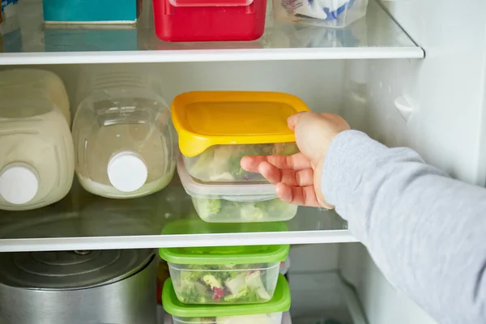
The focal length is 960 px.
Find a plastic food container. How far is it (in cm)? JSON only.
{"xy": [232, 130], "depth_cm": 102.4}
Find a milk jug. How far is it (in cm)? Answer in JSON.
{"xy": [123, 135], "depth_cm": 108.1}
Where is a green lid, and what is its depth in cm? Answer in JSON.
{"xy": [225, 254], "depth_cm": 107.0}
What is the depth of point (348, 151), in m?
0.889
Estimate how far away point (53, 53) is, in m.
0.952
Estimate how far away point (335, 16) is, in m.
1.041
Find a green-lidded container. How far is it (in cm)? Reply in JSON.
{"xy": [225, 272], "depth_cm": 107.6}
